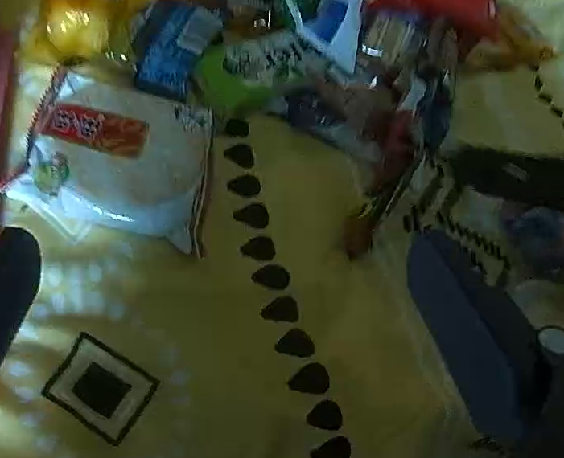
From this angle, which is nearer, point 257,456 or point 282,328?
point 257,456

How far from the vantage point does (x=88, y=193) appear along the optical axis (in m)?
0.20

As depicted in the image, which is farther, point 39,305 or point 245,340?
point 245,340

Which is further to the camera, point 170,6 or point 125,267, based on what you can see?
point 170,6

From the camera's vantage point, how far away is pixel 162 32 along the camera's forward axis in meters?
0.26

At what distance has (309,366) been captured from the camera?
0.726 ft

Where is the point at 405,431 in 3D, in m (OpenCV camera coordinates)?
(0.061, 0.100, 0.221)

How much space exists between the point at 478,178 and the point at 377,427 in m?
0.12

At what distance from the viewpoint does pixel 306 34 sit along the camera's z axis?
0.876ft

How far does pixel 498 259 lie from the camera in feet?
0.96

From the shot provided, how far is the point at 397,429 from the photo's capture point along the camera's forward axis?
22.0cm

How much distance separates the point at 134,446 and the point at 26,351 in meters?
0.06

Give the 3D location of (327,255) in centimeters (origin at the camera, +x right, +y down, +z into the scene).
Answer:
(2.4, 1.4, 25.5)

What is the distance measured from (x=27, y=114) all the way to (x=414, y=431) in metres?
0.25

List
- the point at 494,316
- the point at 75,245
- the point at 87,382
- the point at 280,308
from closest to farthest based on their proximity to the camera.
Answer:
the point at 494,316
the point at 87,382
the point at 75,245
the point at 280,308

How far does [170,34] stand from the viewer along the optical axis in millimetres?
256

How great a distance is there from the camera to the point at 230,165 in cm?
25.9

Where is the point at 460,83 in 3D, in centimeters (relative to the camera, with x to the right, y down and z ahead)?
(14.8, -11.1, 37.0)

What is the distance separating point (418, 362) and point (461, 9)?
252 millimetres

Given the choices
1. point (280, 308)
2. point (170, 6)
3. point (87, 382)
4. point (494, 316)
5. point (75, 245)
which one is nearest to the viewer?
point (494, 316)

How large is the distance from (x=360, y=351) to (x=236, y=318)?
0.204 ft

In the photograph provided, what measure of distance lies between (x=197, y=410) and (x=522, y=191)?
167mm

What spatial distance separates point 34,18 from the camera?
235mm
